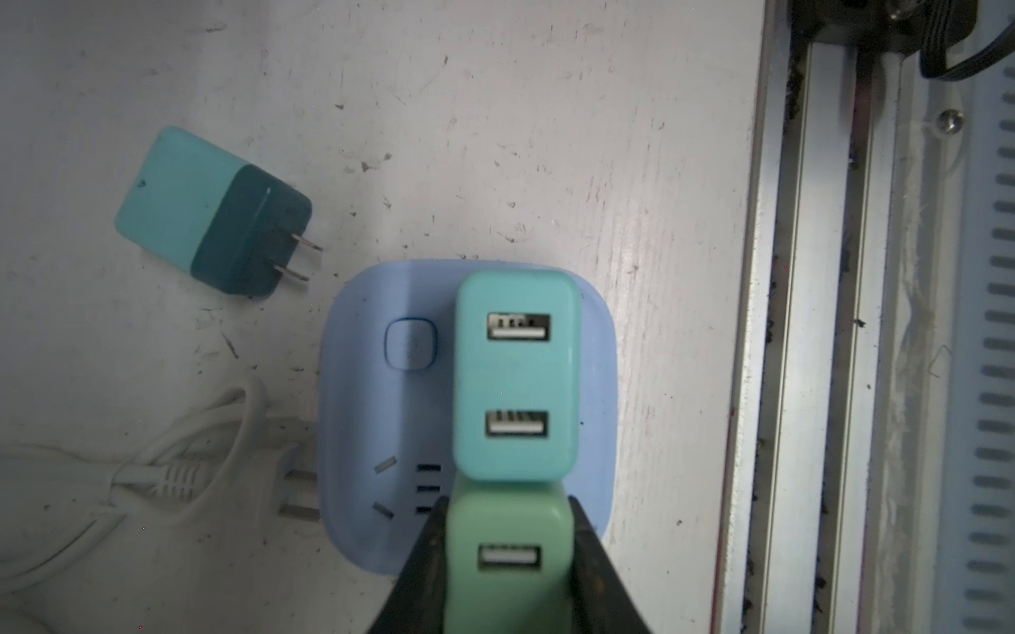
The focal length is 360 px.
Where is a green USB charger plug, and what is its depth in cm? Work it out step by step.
Position in the image: (209, 212)
Endpoints: (195, 278), (253, 165)
Size in pixels = sqrt((253 - 195)^2 + (278 - 165)^2) = 127 px
Real size: about 4.1 cm
Distance from the camera = focal length * real size / size in pixels = 360 * 4.1 / 127 = 11.6 cm
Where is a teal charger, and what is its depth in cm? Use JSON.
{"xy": [505, 421], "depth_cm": 7.3}
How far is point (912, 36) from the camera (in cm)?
14.7
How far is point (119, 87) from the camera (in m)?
0.144
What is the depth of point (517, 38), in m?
0.148
